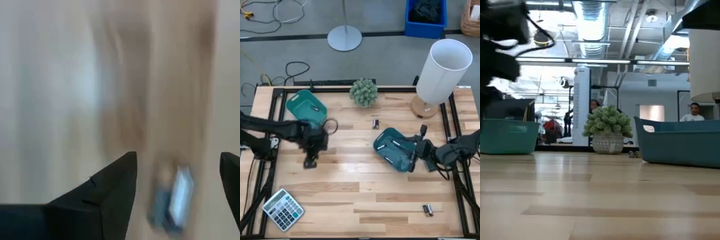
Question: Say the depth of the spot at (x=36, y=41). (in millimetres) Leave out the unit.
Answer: 147

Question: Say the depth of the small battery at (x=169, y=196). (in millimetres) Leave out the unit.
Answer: 154

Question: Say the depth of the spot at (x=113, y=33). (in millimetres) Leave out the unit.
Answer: 142

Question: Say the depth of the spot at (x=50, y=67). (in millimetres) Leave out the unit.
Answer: 149

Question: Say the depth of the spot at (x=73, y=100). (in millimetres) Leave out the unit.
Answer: 150

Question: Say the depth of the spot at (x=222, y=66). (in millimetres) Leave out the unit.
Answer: 139

